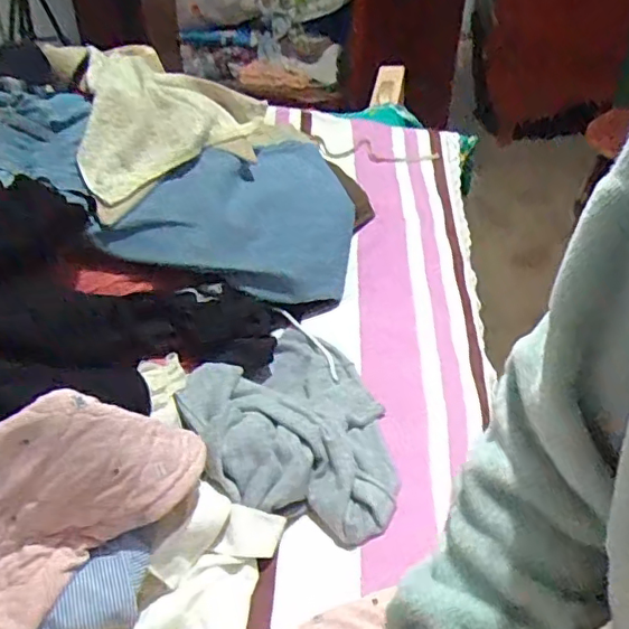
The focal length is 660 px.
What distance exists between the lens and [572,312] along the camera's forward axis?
11.43 inches

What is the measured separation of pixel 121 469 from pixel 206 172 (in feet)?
1.443

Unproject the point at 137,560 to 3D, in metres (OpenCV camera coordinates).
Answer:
(-0.157, 0.218, 0.587)

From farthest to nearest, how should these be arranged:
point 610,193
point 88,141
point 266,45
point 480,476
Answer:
point 266,45 > point 88,141 > point 480,476 > point 610,193

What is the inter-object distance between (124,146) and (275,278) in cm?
25.3

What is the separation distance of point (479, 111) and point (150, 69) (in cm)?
206.0

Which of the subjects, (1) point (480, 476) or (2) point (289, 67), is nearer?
(1) point (480, 476)

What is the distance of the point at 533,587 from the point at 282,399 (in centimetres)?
48.4

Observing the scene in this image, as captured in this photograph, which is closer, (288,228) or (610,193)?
(610,193)

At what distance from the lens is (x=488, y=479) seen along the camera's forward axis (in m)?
0.343

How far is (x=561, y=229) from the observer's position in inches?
104.39

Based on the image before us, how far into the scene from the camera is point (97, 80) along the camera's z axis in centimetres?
82.5

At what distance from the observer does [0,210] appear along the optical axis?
71.1 centimetres

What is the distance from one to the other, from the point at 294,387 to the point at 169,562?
0.271m

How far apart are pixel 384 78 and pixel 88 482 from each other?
1.321 m

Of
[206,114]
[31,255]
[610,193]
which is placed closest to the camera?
[610,193]

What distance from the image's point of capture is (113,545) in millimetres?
584

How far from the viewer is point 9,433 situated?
51.9 centimetres

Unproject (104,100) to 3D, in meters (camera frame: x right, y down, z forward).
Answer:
(-0.259, -0.265, 0.818)

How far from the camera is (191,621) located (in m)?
0.610

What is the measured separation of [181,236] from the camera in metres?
0.823

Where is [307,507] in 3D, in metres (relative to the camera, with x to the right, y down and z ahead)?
(-0.008, 0.206, 0.706)
